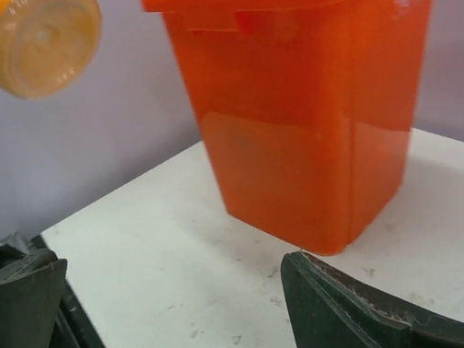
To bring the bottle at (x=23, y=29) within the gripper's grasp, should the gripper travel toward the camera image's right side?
no
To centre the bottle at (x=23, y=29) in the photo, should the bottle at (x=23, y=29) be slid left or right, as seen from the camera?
right
